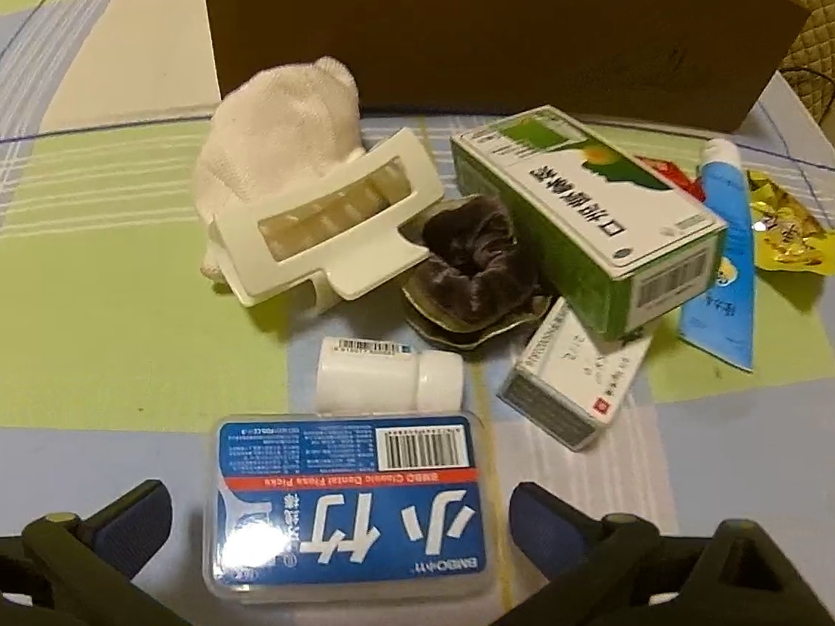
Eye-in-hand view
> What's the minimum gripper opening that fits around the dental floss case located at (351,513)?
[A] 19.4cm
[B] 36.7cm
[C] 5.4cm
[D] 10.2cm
C
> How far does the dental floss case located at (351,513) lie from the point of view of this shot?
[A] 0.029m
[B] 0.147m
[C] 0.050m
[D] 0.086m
B
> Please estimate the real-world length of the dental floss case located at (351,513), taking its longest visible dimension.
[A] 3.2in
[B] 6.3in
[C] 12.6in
A
